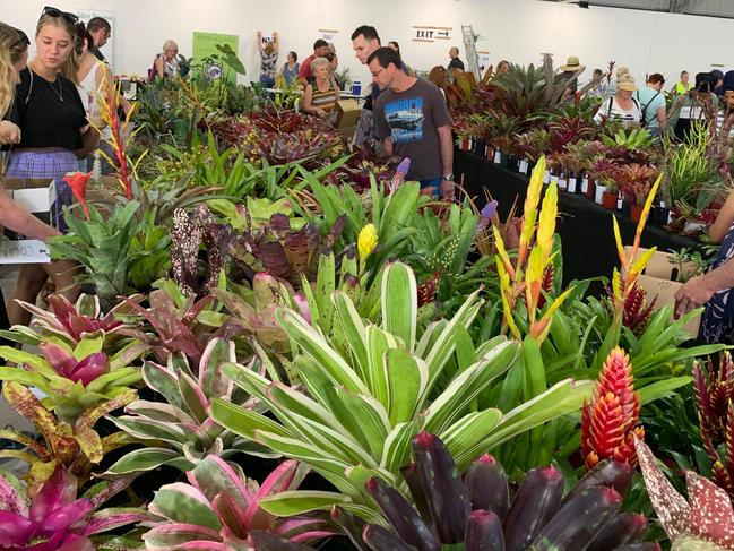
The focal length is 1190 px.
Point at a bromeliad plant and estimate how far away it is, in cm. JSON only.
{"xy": [385, 395], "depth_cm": 247.0}
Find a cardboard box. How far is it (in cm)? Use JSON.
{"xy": [665, 282], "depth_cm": 357.1}
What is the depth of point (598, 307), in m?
3.149
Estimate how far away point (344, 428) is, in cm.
247.4
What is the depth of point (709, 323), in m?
4.358
